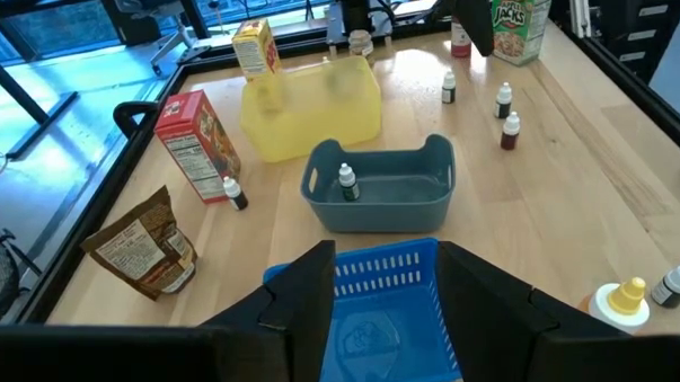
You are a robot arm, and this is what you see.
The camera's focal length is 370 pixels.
estimated depth of pixel (523, 247) (centimeters): 35.0
depth at pixel (542, 69) (centimeters): 55.0
pixel (398, 34) z distance from camera (centimeters): 70.1
additional distance pixel (580, 246) beyond pixel (541, 309) (centimeters): 27.5
depth to pixel (360, 259) (centimeters): 30.8
